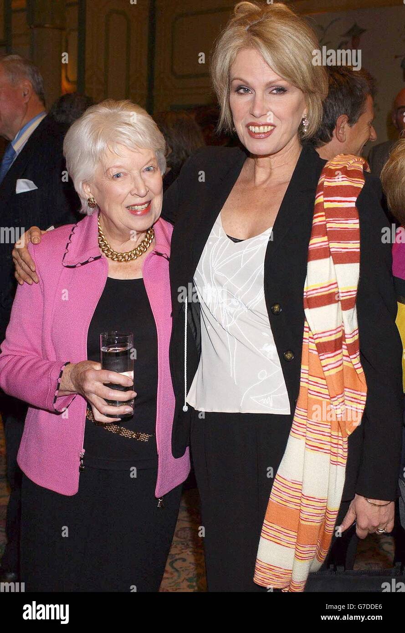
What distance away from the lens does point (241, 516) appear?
1.80m

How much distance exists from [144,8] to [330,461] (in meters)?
7.92

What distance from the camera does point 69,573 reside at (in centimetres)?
185

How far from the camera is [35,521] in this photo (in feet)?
6.20

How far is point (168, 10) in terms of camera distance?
8.21m

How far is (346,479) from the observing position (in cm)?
167

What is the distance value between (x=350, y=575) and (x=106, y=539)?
66 cm

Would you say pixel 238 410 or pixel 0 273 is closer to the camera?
pixel 238 410

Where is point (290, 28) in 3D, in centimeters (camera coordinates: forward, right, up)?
(167, 22, 71)

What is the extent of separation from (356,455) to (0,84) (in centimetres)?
289

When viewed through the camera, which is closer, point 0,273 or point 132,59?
point 0,273

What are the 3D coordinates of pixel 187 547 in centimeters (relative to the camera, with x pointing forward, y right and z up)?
(325, -7, -112)

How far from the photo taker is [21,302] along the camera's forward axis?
1.90m

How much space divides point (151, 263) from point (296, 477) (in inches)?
27.9

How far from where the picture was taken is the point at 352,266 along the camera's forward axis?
60.5 inches

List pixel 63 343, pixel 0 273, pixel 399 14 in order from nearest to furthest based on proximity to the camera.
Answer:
pixel 63 343
pixel 0 273
pixel 399 14

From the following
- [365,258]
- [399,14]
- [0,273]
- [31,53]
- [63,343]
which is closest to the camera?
[365,258]

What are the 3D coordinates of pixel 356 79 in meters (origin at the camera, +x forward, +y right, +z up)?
(2.70, 0.62, 0.95)

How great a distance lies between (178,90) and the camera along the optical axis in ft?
26.9

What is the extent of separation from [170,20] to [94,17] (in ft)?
3.03

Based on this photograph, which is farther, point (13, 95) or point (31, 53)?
point (31, 53)

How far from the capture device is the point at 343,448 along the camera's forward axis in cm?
163

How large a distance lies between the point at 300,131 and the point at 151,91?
23.1ft
